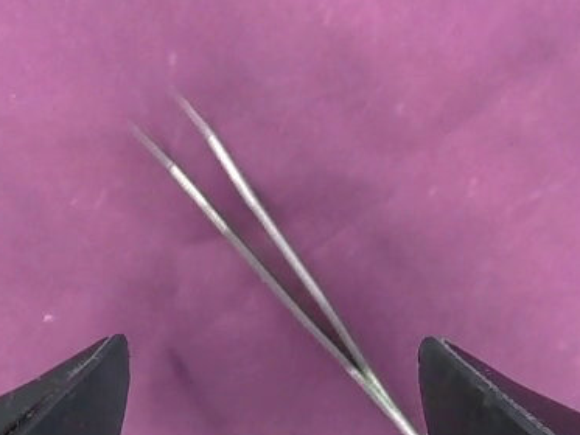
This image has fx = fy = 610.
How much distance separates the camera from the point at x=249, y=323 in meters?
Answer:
about 0.170 metres
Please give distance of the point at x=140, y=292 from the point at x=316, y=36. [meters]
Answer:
about 0.082 metres
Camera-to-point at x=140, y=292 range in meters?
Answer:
about 0.167 metres
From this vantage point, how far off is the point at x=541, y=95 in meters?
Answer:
about 0.163 metres
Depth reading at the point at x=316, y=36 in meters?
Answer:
about 0.158 metres
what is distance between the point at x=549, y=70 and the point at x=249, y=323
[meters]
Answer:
about 0.104 metres
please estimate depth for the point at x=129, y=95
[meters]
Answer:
about 0.159 metres
